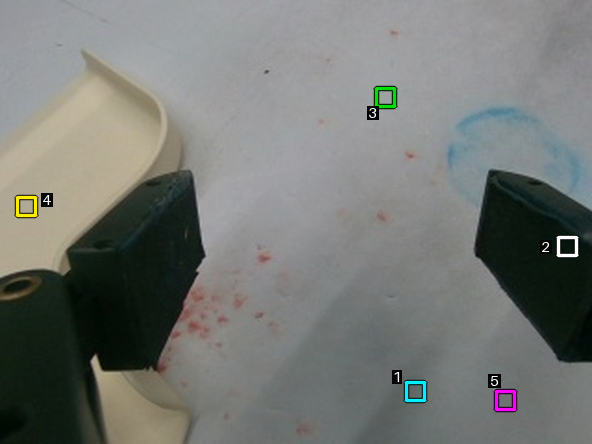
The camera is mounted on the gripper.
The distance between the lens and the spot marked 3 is 172 millimeters.
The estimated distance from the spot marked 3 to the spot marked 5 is 123 millimeters.
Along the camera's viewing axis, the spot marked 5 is 111 millimeters out.
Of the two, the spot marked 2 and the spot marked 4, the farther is the spot marked 4.
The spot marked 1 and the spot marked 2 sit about 65 millimeters from each other.
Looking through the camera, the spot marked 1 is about 118 millimeters away.
